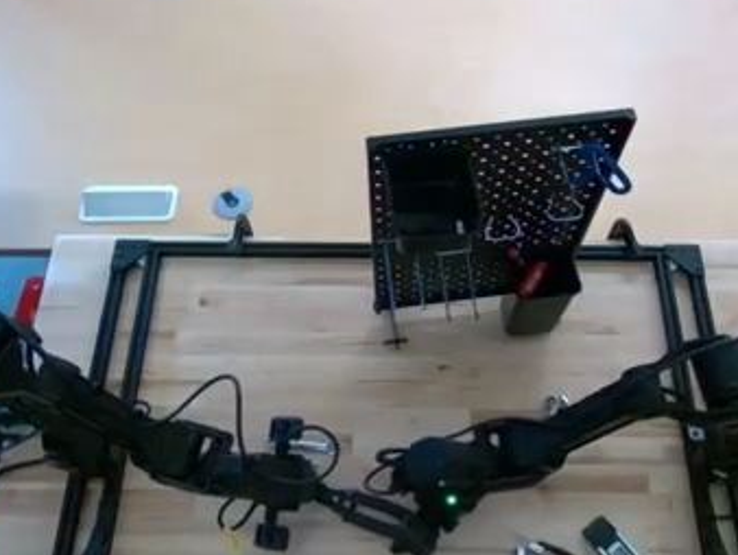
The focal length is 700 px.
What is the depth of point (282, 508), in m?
0.95
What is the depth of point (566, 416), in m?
0.78
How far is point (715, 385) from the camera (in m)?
0.69
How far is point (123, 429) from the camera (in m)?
0.76
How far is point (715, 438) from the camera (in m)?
0.91
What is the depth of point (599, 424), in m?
0.76
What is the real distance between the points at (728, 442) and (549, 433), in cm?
25.1
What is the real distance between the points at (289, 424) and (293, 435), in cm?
1.6
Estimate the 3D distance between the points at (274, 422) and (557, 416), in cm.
40.4
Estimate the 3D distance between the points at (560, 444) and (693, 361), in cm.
17.8
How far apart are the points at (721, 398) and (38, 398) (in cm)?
67.6
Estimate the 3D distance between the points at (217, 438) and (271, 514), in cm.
15.6
